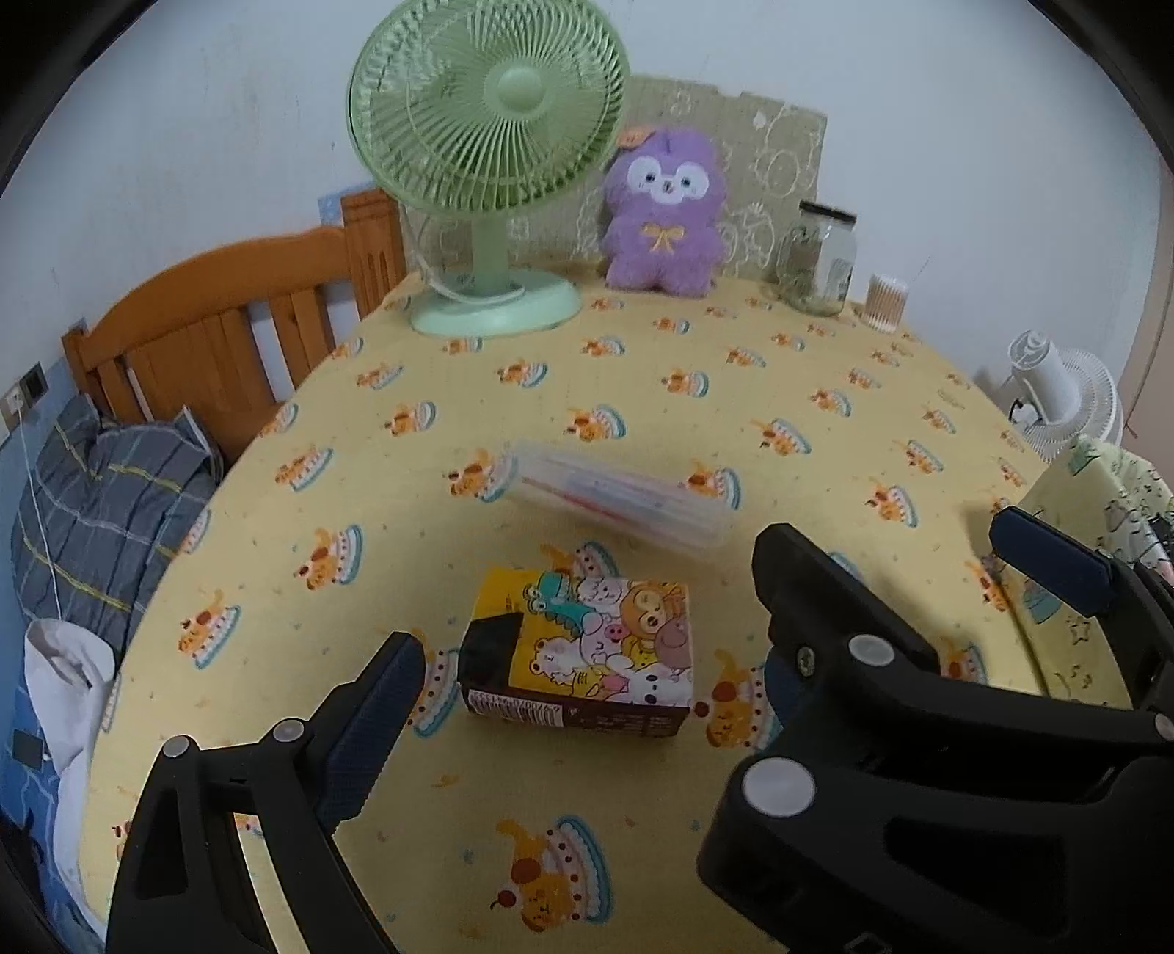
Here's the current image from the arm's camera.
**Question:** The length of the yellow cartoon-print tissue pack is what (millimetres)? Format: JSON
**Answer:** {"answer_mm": 73}

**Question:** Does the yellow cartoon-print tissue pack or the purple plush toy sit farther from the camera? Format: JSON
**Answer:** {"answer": "purple plush toy"}

